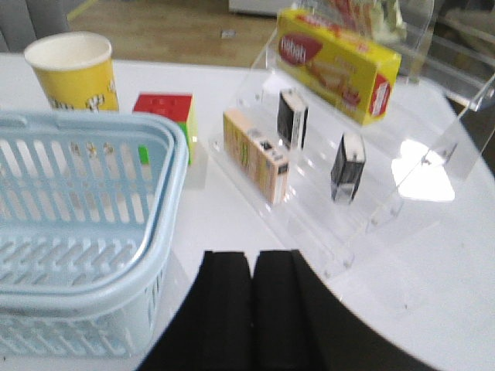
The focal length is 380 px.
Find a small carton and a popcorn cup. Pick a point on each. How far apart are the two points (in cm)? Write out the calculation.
Small carton: pixel (349, 69), depth: about 45.1 cm
Popcorn cup: pixel (87, 85), depth: about 54.0 cm
Offset in the image plane: about 34.6 cm
Depth offset = 54.0 - 45.1 = 8.9 cm
Distance = sqrt(offset in the image plane^2 + depth offset^2) = sqrt(34.6^2 + 8.9^2) = 35.7 cm
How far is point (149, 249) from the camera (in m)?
0.280
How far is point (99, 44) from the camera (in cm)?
57.1
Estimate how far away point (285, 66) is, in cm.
56.8
